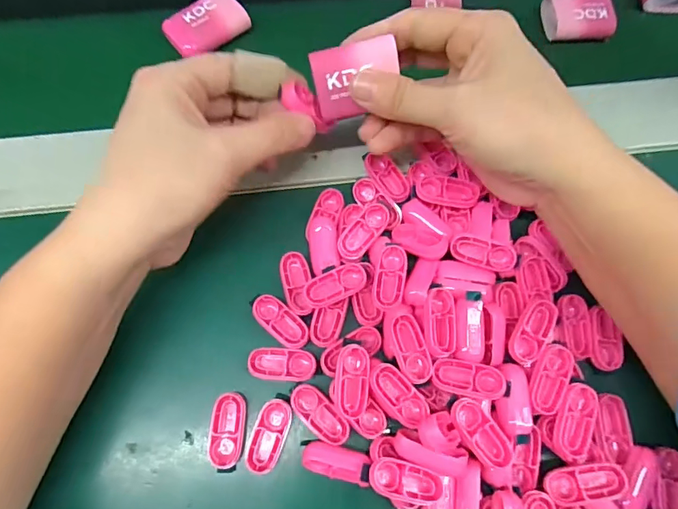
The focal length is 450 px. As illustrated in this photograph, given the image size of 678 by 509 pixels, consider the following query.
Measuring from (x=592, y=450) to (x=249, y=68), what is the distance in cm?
25.3

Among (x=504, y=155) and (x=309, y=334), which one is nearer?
(x=504, y=155)

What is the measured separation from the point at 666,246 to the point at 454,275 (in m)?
0.093

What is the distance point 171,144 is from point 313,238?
3.36 inches

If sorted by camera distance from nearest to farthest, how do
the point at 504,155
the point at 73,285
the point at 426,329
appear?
the point at 73,285
the point at 504,155
the point at 426,329

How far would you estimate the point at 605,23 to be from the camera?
1.004ft

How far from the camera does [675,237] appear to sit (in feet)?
0.602

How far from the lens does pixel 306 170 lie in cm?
27.4

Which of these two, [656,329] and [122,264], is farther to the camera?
[656,329]

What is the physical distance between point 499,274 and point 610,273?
0.055m

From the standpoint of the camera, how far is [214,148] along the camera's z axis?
189 millimetres

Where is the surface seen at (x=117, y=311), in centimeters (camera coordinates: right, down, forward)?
(-9.8, 2.5, 20.0)

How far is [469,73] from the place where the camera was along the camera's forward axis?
8.14 inches

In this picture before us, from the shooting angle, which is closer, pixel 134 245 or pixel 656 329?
pixel 134 245

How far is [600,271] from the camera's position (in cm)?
21.0

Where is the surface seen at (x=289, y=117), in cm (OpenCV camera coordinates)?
(-2.4, -6.6, 21.7)

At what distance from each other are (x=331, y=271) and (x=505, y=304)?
9.8 cm

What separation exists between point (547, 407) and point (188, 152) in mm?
203

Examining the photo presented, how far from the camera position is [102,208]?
17.9cm

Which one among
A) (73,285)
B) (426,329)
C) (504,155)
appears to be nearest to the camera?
(73,285)

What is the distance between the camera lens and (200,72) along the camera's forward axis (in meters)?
0.210

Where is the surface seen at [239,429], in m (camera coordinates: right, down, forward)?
(-0.049, 0.085, 0.221)

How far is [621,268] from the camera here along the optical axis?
0.657 feet
